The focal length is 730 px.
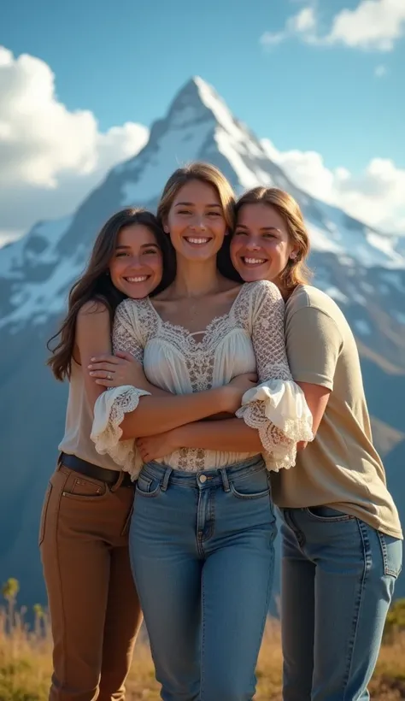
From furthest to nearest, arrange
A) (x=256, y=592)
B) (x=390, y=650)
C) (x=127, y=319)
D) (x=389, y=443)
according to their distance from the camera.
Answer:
(x=389, y=443) > (x=390, y=650) > (x=127, y=319) > (x=256, y=592)

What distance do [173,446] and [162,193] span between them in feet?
4.39

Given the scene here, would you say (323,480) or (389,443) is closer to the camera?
(323,480)

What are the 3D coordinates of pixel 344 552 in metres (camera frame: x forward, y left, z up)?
(3.13, -0.61, -0.87)

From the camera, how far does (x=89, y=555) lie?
11.9ft

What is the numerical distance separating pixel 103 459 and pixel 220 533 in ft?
2.68

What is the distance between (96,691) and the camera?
3668 millimetres

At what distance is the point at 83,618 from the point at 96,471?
0.72 metres

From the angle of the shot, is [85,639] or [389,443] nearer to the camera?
[85,639]

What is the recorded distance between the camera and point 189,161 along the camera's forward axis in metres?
3.72

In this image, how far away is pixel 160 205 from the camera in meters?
3.74

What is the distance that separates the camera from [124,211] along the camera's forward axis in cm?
381

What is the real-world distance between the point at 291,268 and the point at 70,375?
1277mm

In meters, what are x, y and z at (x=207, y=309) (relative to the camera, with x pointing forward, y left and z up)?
(3.50, -0.02, 0.20)

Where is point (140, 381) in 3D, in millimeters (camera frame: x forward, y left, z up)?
(3297, 280, -141)

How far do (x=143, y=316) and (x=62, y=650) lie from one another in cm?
168

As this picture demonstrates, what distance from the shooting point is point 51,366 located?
12.4 ft

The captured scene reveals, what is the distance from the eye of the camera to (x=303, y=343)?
3.15 m

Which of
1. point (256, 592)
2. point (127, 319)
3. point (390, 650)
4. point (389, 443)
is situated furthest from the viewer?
point (389, 443)

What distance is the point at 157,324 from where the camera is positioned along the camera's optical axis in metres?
3.49

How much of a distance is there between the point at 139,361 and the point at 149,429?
0.39m

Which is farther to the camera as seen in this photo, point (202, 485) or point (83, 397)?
point (83, 397)

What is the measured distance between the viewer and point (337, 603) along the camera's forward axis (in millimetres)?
3086
